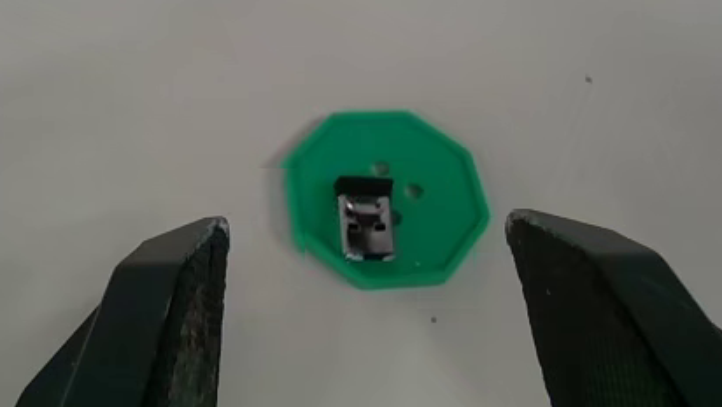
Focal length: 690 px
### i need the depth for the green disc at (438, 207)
Roughly 16.3 cm from the viewpoint.

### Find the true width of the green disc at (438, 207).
I'd say 4.7 cm.

